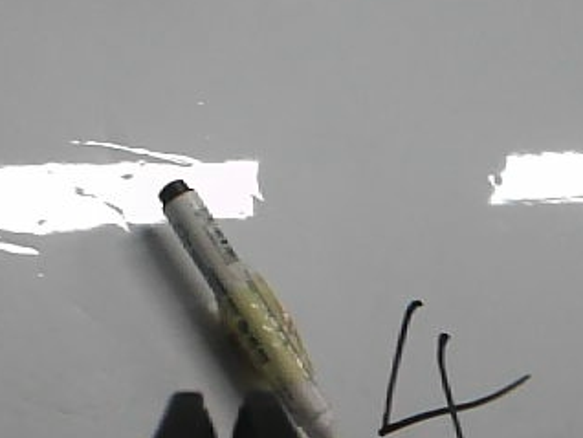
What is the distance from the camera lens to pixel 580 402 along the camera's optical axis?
41.7cm

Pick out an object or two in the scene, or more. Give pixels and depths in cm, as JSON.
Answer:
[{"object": "marker", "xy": [252, 319], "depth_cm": 34.4}]

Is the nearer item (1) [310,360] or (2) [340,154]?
(1) [310,360]

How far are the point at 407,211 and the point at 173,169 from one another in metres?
0.11

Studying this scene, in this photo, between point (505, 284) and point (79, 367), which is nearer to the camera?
point (79, 367)

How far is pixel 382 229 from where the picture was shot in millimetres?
412

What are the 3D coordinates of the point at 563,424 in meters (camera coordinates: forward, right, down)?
(0.408, 0.118, 0.089)

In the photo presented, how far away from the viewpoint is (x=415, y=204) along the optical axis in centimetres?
42.7

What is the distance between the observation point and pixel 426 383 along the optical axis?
1.263 ft

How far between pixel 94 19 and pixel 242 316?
150 millimetres

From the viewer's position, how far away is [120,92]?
1.260 ft

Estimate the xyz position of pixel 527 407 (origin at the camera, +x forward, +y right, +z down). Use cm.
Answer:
(40.3, 10.1, 8.1)

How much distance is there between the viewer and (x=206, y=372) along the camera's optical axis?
347 mm

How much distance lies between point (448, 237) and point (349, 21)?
0.397ft

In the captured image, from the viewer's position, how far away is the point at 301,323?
37.2 centimetres

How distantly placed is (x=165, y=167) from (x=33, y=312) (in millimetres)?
88

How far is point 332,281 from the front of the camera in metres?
0.39
